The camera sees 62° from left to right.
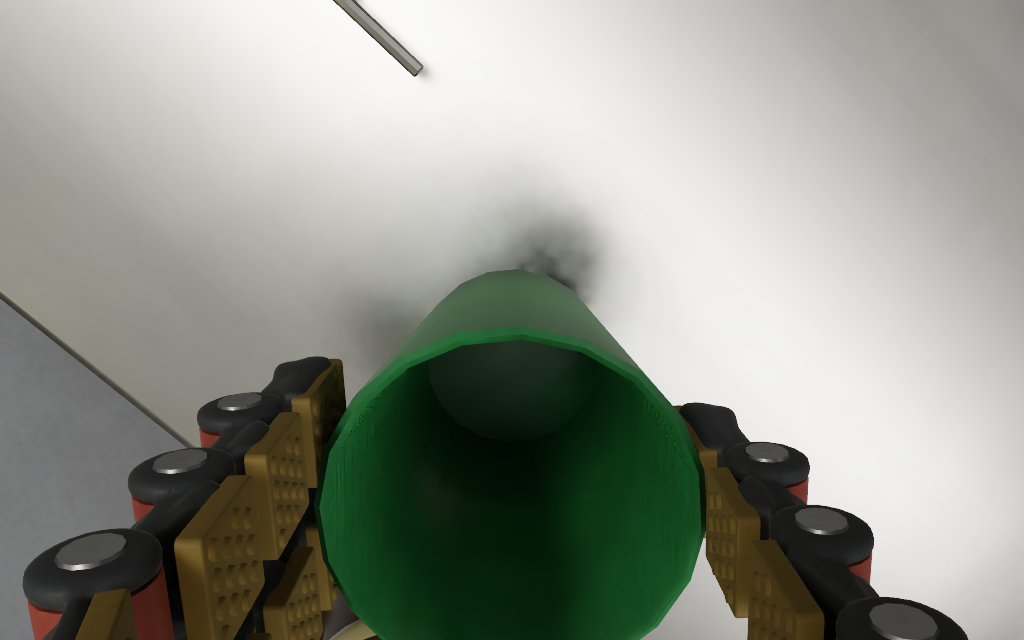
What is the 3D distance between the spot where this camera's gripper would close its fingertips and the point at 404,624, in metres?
0.036

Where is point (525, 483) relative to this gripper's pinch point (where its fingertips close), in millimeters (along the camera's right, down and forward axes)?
(4, 13, 70)

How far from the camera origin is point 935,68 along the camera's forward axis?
0.241 m

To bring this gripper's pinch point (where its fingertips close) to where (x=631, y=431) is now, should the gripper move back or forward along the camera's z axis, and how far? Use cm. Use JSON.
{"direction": "forward", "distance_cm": 4.2}

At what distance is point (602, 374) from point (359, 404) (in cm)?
10.6

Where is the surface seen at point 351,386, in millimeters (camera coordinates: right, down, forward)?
(-50, 21, 265)

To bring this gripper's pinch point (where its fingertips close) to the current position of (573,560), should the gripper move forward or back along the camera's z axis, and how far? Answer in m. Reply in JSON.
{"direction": "forward", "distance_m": 0.031}

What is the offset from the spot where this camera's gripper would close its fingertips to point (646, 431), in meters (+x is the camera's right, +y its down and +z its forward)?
(0.031, -0.007, 0.027)

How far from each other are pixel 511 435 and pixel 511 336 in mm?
114

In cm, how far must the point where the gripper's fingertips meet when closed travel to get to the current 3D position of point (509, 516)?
5.8

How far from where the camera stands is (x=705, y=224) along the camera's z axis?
25.2 centimetres

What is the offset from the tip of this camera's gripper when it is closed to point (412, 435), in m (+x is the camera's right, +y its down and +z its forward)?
(-0.026, -0.002, 0.058)

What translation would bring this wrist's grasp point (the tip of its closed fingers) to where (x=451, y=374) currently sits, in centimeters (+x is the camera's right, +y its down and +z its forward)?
(-1.8, -1.6, 8.9)

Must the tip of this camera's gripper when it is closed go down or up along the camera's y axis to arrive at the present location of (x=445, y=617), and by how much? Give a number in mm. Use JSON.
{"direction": "down", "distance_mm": 30}

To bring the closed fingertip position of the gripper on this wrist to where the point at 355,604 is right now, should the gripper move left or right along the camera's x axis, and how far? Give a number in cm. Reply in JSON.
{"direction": "left", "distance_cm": 3.0}

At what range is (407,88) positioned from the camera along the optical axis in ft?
0.796

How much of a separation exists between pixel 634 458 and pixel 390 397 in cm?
6.0

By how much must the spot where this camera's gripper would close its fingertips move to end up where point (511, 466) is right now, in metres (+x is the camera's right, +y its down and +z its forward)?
(0.000, 0.010, 0.079)

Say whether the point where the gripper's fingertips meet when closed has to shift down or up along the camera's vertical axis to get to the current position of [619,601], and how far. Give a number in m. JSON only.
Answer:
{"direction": "down", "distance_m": 0.025}

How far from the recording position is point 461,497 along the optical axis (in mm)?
223
